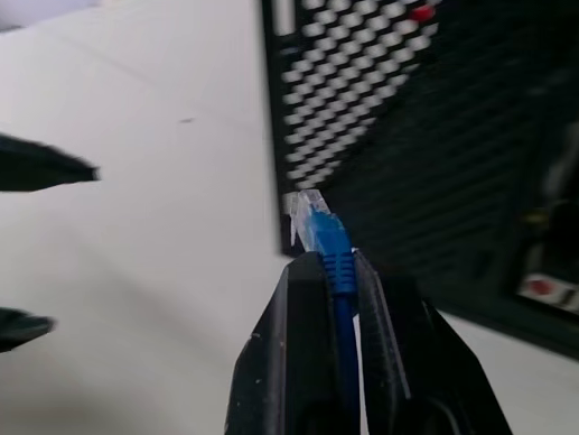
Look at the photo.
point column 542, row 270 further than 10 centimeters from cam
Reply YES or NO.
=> YES.
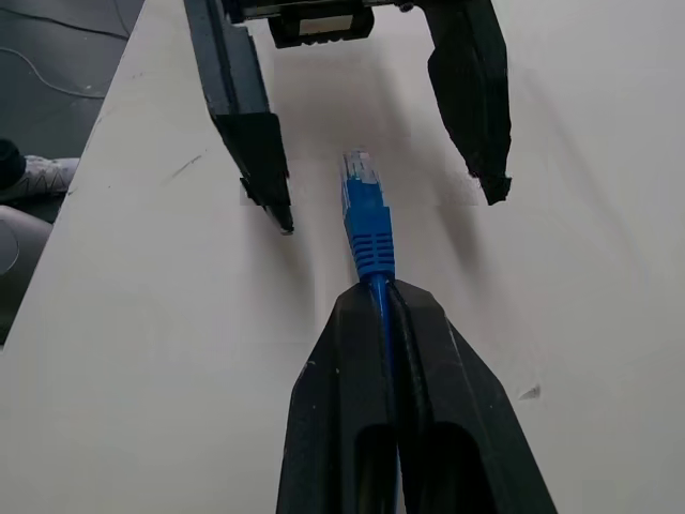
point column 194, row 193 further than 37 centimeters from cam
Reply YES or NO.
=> NO.
